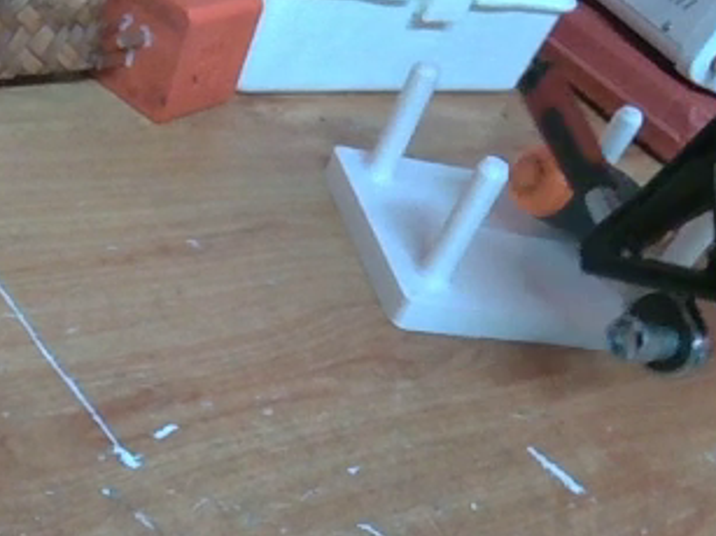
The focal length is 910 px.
From where the picture was taken, pixel <609, 131> is about nineteen inches away.
In the real scene, pixel <99, 248> and pixel <110, 54> are separated by five inches, point to point.
The distance of pixel <609, 131> from pixel <236, 3> is about eight inches.
